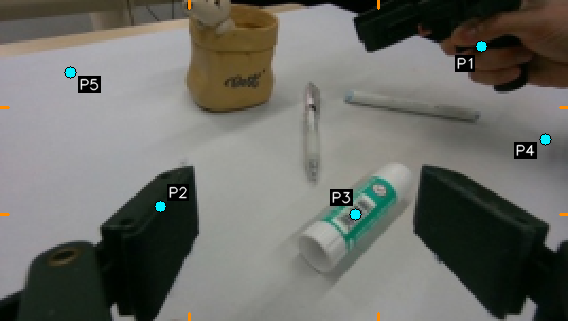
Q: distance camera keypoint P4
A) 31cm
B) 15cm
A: A) 31cm
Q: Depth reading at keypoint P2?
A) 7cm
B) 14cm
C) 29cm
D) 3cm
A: A) 7cm
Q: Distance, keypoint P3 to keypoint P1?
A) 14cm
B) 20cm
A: B) 20cm
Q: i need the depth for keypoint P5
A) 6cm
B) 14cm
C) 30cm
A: C) 30cm
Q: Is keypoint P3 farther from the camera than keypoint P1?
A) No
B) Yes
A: A) No
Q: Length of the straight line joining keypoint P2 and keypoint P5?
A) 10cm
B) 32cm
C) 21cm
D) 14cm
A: B) 32cm
